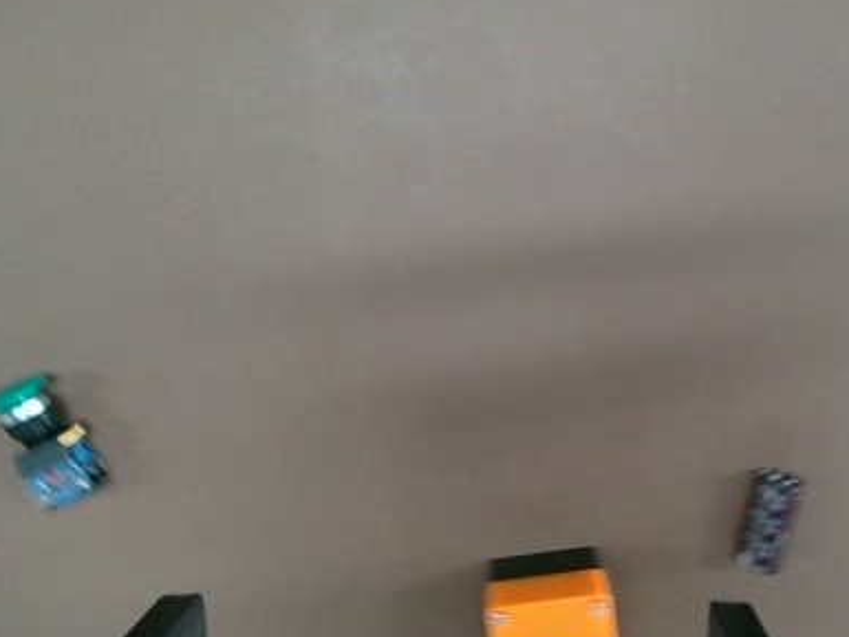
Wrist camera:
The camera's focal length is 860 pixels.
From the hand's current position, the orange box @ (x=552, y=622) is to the right.
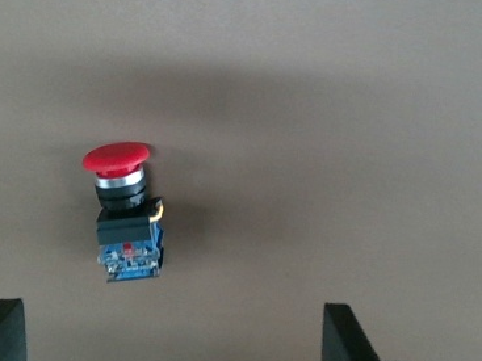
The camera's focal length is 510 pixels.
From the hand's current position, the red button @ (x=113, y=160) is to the left.
